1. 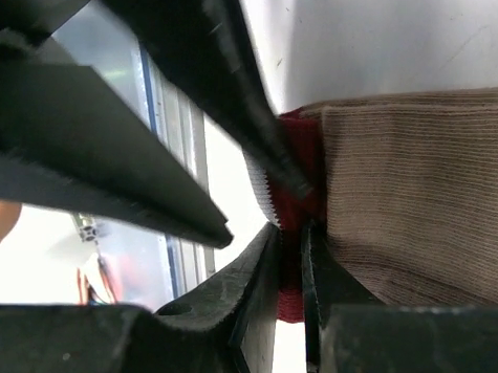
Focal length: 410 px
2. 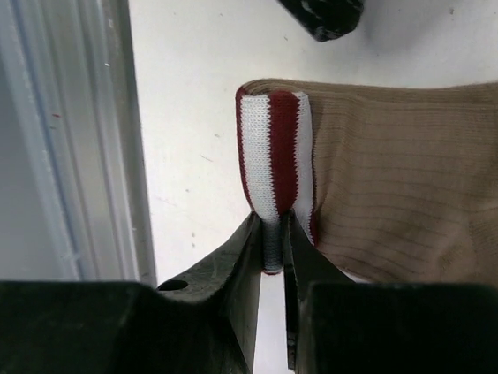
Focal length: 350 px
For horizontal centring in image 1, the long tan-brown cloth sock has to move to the left.
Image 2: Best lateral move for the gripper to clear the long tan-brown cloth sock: left.
